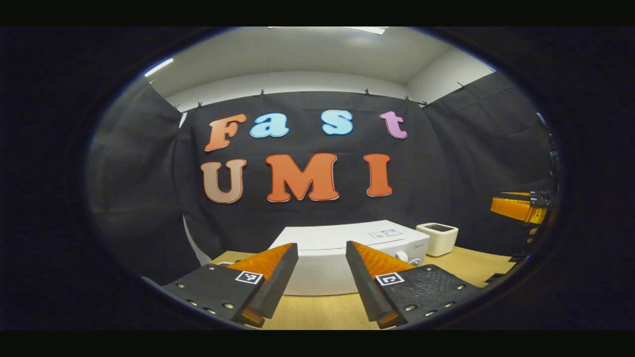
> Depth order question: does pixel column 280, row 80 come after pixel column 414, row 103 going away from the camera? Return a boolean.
true
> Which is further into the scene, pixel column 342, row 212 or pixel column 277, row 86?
pixel column 277, row 86
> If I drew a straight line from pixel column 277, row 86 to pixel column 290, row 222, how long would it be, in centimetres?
155.0
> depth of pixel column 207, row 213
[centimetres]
80.8
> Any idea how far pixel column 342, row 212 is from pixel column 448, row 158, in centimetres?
98.3
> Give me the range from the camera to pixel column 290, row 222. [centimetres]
83.5
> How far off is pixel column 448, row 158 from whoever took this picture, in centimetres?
92.6
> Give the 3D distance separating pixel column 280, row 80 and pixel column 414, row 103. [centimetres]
138.7
